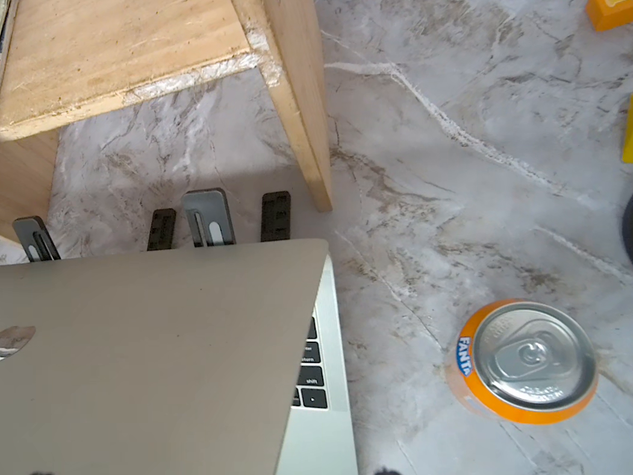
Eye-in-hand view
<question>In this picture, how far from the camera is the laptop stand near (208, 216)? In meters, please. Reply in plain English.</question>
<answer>The laptop stand near (208, 216) sits 0.255 m from the camera.</answer>
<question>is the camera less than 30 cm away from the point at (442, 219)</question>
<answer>no</answer>
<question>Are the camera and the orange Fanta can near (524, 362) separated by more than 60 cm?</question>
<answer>no</answer>
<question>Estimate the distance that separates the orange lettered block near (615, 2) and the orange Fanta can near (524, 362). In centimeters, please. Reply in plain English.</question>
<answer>The segment joining the orange lettered block near (615, 2) and the orange Fanta can near (524, 362) has a length of 32.5 cm.</answer>
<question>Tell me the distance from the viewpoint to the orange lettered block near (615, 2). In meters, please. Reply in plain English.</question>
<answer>Looking through the camera, the orange lettered block near (615, 2) is about 0.419 m away.</answer>
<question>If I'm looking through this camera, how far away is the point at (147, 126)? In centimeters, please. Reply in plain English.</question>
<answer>The range from the camera to the point at (147, 126) is 50.8 cm.</answer>
